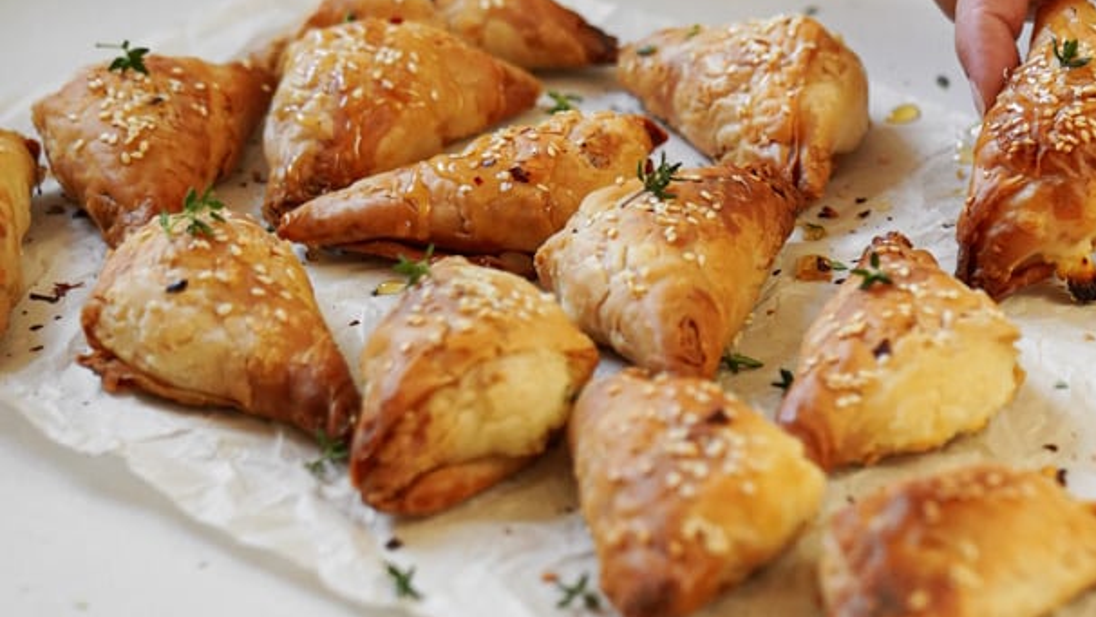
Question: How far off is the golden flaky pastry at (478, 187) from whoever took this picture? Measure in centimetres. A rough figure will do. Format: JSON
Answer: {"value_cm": 93}

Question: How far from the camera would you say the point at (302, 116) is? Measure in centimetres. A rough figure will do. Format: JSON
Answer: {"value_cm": 96}

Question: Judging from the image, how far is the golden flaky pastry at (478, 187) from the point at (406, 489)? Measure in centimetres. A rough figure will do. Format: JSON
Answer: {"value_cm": 11}

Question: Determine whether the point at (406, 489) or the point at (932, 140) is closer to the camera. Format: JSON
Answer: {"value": "point at (406, 489)"}

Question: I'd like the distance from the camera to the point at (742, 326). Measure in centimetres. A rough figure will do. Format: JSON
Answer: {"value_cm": 91}

